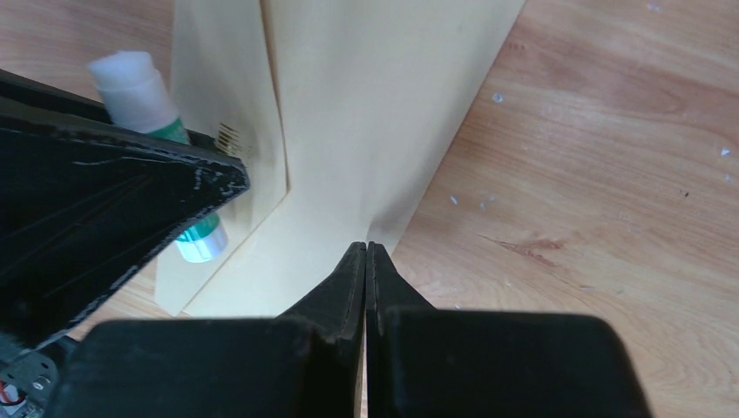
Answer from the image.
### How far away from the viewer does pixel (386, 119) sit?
That's 13.5 centimeters.

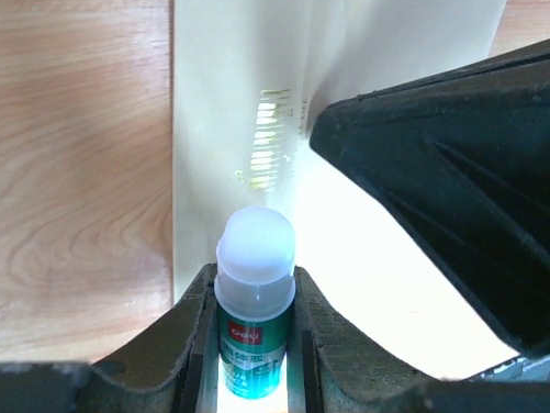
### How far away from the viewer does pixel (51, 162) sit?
That's 11.4 centimeters.

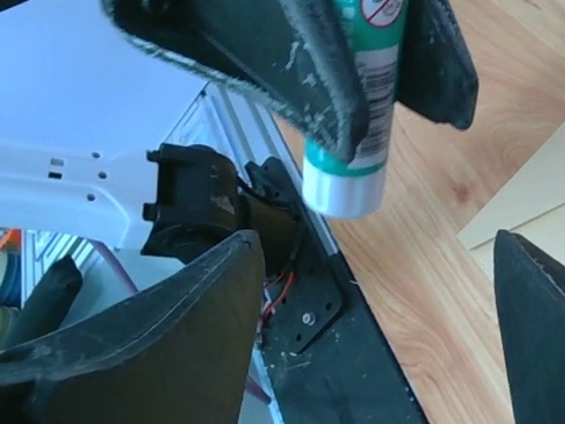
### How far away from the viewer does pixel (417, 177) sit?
That's 45.8 centimeters.

